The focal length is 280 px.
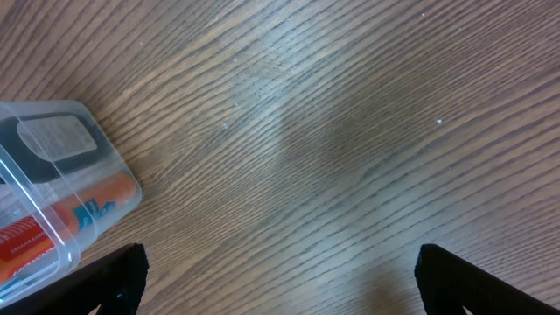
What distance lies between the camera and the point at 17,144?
0.18m

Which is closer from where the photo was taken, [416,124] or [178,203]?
[416,124]

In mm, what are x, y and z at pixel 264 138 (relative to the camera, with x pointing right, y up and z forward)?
(-11, 15, 240)

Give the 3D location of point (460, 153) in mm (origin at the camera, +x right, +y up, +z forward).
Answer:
(143, 2, 219)

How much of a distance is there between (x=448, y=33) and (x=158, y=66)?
0.22 m

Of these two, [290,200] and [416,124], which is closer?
[416,124]

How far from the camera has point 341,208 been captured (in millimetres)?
246

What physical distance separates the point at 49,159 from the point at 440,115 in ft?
0.94

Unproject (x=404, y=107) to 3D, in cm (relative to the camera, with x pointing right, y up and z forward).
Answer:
(9.7, 3.8, 21.6)

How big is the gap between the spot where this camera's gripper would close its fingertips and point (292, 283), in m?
0.20

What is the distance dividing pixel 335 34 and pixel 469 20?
0.09 meters

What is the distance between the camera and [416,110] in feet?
0.71

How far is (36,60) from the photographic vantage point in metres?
0.25

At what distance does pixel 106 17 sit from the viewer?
9.15 inches

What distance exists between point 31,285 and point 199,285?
0.15 metres

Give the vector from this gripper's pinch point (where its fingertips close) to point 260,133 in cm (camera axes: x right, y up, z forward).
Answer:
(-1.4, 5.4, 14.4)

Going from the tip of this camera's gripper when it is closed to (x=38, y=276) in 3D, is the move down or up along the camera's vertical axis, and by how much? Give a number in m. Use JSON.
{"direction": "down", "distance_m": 0.040}

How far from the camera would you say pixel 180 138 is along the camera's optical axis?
251 mm

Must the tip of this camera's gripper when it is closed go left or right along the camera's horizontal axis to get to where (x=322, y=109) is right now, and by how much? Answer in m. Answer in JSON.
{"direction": "right", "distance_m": 0.036}

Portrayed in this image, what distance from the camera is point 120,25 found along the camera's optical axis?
232 mm

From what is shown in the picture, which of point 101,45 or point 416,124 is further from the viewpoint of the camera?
point 101,45

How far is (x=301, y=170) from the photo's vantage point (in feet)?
0.80

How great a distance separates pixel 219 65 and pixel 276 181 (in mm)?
108

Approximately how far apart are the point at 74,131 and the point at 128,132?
0.132ft

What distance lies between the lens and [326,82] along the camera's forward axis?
0.722 ft
